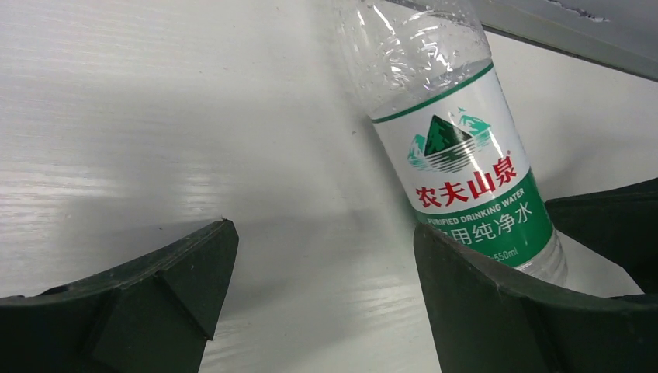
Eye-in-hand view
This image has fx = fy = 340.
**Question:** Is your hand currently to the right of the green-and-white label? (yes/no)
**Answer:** No

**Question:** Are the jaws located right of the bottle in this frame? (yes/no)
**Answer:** No

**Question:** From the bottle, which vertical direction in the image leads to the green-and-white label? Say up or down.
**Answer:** down

